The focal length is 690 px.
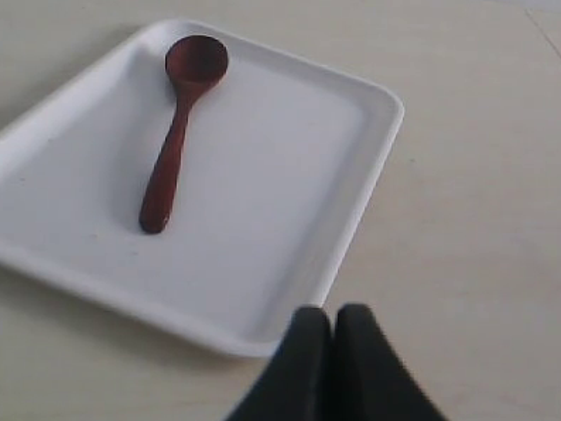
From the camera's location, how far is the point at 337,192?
41.6 centimetres

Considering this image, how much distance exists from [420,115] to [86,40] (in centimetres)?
24.2

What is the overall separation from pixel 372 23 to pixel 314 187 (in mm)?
247

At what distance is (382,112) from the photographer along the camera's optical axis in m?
0.486

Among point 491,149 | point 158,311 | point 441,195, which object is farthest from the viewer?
point 491,149

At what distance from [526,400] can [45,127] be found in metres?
0.297

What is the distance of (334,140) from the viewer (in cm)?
45.7

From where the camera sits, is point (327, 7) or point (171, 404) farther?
point (327, 7)

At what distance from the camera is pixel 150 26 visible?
1.666 ft

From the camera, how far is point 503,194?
1.460ft

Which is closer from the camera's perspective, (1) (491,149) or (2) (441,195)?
(2) (441,195)

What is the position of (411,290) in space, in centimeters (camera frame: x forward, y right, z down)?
(36.8, 7.0, 4.2)

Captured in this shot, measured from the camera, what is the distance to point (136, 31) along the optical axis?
517 millimetres

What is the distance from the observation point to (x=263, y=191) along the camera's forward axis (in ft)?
1.333

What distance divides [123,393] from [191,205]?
0.387ft

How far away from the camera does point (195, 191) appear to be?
15.59 inches

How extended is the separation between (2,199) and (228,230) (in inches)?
4.46

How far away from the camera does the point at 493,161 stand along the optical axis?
0.471m

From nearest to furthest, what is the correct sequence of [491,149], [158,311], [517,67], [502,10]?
[158,311], [491,149], [517,67], [502,10]

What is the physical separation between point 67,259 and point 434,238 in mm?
199

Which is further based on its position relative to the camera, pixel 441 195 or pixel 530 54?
pixel 530 54

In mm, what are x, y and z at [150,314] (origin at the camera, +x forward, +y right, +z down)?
(323, -58, 46)

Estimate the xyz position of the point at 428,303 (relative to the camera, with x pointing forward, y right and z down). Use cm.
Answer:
(36.2, 7.8, 4.8)
